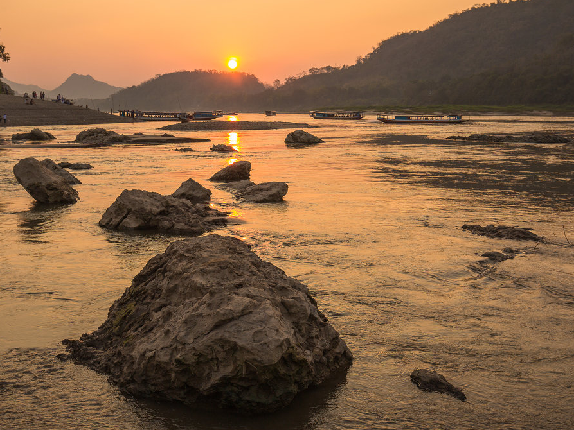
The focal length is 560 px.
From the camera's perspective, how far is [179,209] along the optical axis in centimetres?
1148

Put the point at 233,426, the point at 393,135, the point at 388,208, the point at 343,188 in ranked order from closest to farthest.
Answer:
the point at 233,426
the point at 388,208
the point at 343,188
the point at 393,135

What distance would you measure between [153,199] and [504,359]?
7.92 m

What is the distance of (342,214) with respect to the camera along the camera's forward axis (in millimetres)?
13095

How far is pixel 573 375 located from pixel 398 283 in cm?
293

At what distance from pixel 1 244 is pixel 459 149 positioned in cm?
2959

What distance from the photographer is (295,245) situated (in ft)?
32.5

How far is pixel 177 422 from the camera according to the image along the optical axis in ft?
14.0

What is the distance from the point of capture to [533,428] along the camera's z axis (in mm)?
4209

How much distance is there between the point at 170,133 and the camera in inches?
1975

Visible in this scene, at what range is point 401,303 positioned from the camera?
6974 millimetres

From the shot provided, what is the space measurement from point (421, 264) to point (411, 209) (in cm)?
518

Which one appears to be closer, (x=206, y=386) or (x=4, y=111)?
(x=206, y=386)

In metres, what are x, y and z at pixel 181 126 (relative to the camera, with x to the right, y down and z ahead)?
(-11.62, -9.75, 61.21)

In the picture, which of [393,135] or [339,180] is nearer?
[339,180]

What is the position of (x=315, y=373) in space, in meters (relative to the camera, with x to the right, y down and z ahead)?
(0.25, 1.38, 4.83)

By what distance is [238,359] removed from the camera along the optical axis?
4267mm

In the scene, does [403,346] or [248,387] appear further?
[403,346]

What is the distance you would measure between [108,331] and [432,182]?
605 inches

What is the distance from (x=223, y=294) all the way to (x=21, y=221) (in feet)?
29.3

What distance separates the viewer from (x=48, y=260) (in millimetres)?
8853

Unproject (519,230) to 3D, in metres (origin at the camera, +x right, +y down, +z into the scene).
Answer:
(4.42, 0.29, 10.62)

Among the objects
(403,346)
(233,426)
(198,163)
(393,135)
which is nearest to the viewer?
(233,426)
